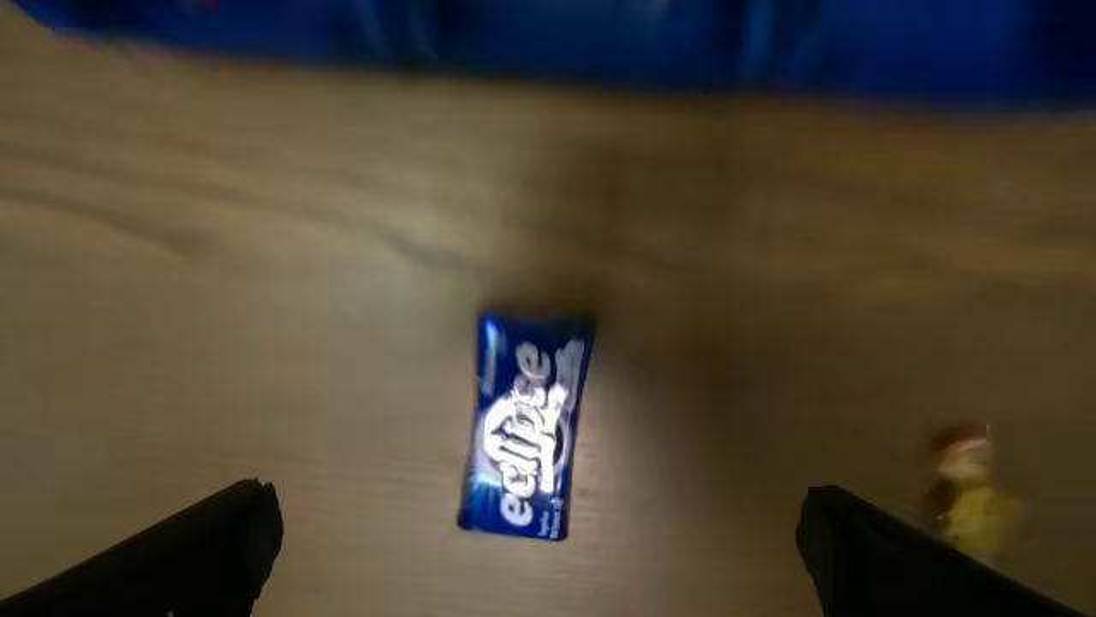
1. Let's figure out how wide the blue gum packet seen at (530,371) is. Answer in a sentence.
My estimate is 3.4 centimeters.
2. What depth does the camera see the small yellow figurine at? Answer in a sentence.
That's 20.6 centimeters.
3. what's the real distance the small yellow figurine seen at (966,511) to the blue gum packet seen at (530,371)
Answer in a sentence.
I get 17.1 centimeters.
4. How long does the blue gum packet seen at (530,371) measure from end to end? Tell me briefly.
7.4 centimeters or so.
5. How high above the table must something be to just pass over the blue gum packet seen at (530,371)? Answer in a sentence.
It reaches 2.5 centimeters.
